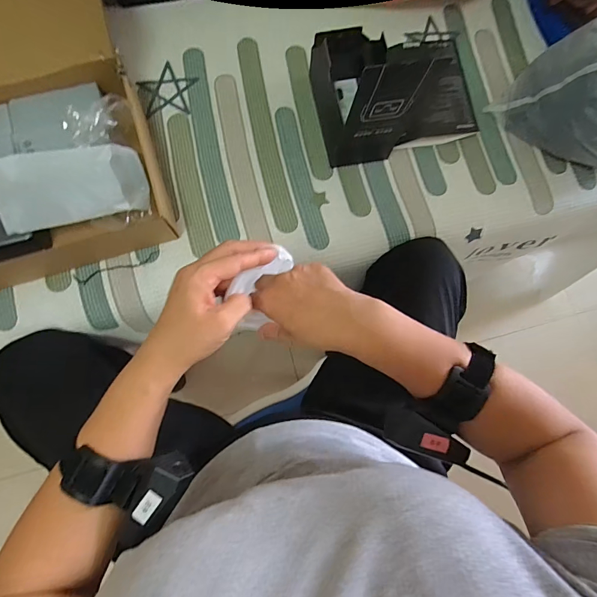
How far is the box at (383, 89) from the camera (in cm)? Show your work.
Edge pixels: (314, 105), (462, 70)
Actual span ≈ 24.0 cm
Apparent span = √((462 − 314)² + (105 − 70)²) = 152 px
Focal length ≈ 370 px
Depth = focal length × actual span / apparent span = 370 × 24.0 / 152 = 58.4 cm
